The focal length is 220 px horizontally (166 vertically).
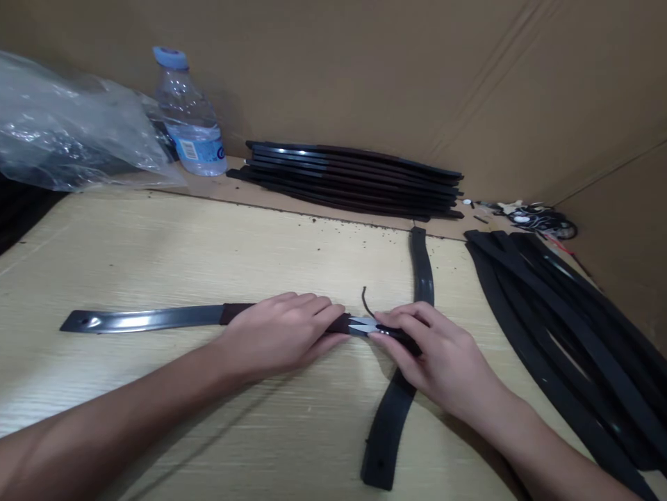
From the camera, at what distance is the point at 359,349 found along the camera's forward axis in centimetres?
25.1

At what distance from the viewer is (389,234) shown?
15.43 inches

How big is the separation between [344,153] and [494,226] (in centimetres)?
37.2

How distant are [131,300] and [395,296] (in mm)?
314

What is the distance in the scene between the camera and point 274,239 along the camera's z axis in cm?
34.1

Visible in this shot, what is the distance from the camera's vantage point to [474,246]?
1.298 feet

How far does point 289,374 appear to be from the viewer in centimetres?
22.3

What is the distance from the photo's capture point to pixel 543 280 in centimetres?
34.9

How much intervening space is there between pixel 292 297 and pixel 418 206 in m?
0.32

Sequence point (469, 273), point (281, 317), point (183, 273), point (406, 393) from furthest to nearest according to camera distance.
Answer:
point (469, 273), point (183, 273), point (406, 393), point (281, 317)

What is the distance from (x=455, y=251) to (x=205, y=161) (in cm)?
48.3

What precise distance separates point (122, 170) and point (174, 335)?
33.5 cm

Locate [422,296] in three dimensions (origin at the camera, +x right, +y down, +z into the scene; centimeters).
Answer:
(12.8, 8.7, 30.9)

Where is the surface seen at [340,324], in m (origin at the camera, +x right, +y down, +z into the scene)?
(0.008, 0.108, 0.241)

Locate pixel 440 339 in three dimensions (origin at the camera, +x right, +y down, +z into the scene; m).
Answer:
(0.089, 0.098, 0.179)

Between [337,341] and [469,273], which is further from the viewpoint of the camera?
[469,273]

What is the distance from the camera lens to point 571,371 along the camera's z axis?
261mm

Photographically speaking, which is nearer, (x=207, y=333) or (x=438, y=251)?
(x=207, y=333)

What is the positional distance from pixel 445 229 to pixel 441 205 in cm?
6.4

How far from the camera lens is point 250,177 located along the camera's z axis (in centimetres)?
41.5

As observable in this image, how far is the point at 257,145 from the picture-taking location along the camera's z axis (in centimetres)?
39.0

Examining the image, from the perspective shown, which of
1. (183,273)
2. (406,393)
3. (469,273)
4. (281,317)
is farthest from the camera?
(469,273)

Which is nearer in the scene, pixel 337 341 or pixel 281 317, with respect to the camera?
pixel 281 317
